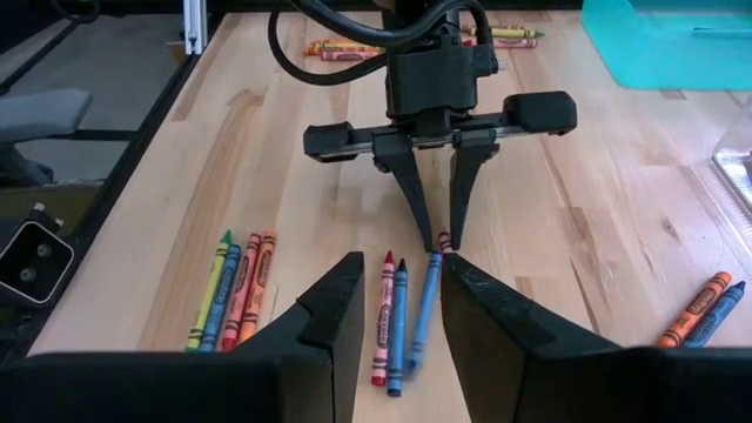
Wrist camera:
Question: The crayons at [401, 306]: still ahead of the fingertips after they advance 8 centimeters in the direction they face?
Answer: Yes.

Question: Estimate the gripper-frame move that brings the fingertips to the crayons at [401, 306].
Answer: 0.8 centimeters right, 9.1 centimeters down and 11.5 centimeters forward.

